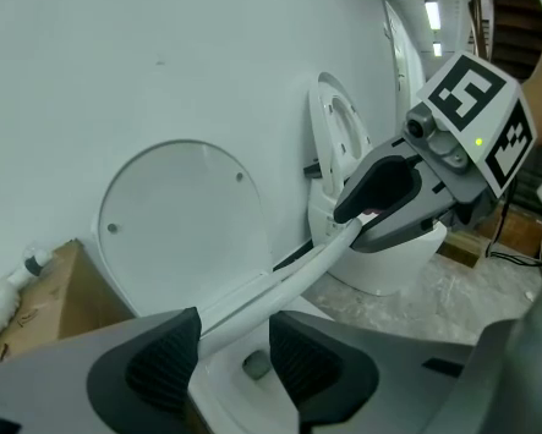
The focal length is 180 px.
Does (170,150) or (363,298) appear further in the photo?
(363,298)

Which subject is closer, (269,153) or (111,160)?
(111,160)

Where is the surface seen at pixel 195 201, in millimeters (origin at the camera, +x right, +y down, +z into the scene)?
(-145, -31, 334)

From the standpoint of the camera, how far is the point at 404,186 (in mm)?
197

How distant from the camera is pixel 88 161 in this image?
31.0 cm

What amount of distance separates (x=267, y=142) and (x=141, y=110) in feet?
1.531

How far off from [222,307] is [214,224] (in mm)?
214

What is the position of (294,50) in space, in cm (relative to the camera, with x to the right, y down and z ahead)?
(13.7, -73.8, 67.3)

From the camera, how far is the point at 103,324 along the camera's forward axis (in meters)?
0.262

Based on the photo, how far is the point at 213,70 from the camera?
18.58 inches

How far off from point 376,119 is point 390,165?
1786mm

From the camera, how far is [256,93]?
0.608 m

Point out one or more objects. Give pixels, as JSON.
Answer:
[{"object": "toilet seat", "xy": [283, 280]}]

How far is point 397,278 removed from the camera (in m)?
0.830

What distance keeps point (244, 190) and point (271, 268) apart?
0.251 metres

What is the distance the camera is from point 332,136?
71.6cm

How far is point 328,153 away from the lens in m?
0.738

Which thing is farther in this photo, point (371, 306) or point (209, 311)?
point (371, 306)
